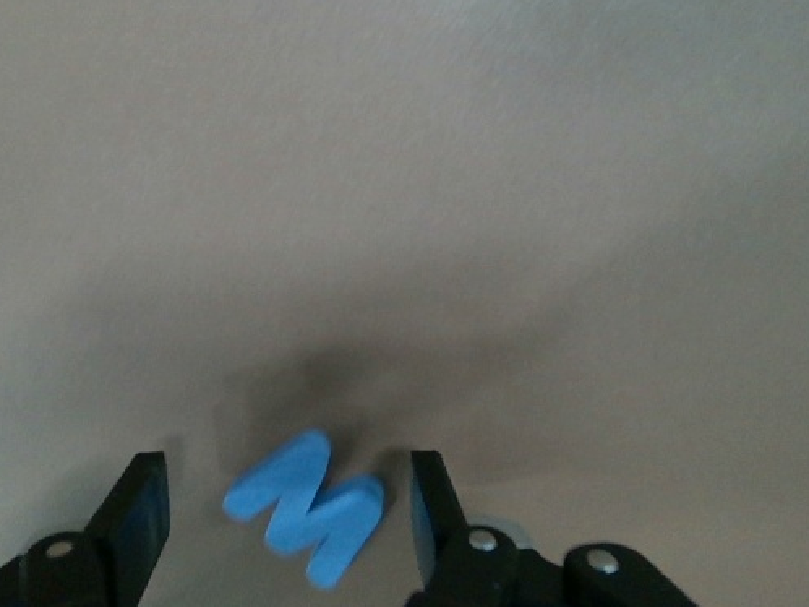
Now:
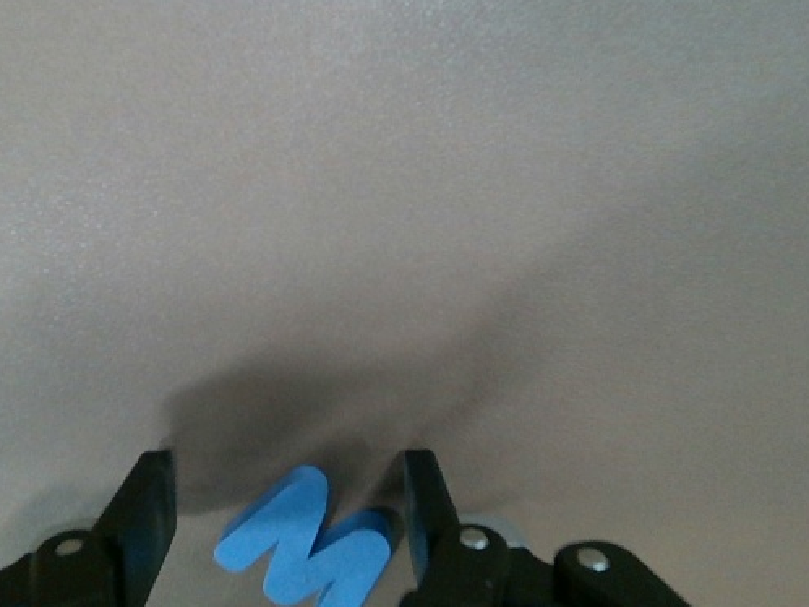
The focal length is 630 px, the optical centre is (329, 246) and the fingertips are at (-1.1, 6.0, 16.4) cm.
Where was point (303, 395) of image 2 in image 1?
[315, 368]
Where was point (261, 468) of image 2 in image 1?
[270, 428]
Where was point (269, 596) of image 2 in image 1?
[270, 546]
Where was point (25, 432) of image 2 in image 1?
[58, 414]
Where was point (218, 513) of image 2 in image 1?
[228, 468]
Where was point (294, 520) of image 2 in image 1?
[297, 482]
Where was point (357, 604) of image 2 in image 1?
[349, 556]
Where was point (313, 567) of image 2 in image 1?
[311, 521]
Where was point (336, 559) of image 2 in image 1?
[332, 515]
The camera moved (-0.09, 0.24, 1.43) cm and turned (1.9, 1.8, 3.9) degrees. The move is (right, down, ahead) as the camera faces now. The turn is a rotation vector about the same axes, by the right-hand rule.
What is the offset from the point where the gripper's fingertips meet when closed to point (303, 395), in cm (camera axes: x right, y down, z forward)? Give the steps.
Same point in image 1: (315, 368)
Lens distortion: small
Without the rotation = (315, 368) rotated by (-1.9, -1.8, -3.9) degrees = (304, 391)
Shift in y = 391 - 395 = -4 px, too small to triangulate
Estimated depth ≈ 15.2 cm
Right of the camera = (x - centre x) * depth / focal length = (303 - 329) * 15.2 / 630 = -0.6 cm
Down from the camera = (y - centre y) * depth / focal length = (395 - 246) * 15.2 / 630 = 3.6 cm
Offset = (right, down, depth) - fingertips = (-0.6, 3.6, 15.2) - (-1.1, 6.0, 16.4) = (0.5, -2.4, -1.2) cm
Between the fingers? no
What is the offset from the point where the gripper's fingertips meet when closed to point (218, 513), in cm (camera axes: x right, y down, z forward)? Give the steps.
Same point in image 1: (228, 468)
Lens distortion: small
Without the rotation = (228, 468) rotated by (-1.9, -1.8, -3.9) degrees = (223, 500)
Shift in y = 500 - 513 = -13 px
Pixels from centre = 500 - 246 = 254 px
Depth = (focal length * move down - pixels from centre * move ahead) / shift = (630 * 0.24 - 254 * 1.43) / (-13) = (151.2 - 363.22) / (-13) = -212.02 / (-13) = 16.3 cm
Right of the camera = (x - centre x) * depth / focal length = (218 - 329) * 16.3 / 630 = -2.9 cm
Down from the camera = (y - centre y) * depth / focal length = (513 - 246) * 16.3 / 630 = 6.9 cm
Offset = (right, down, depth) - fingertips = (-2.9, 6.9, 16.3) - (-1.1, 6.0, 16.4) = (-1.8, 0.9, -0.1) cm
Between the fingers? yes
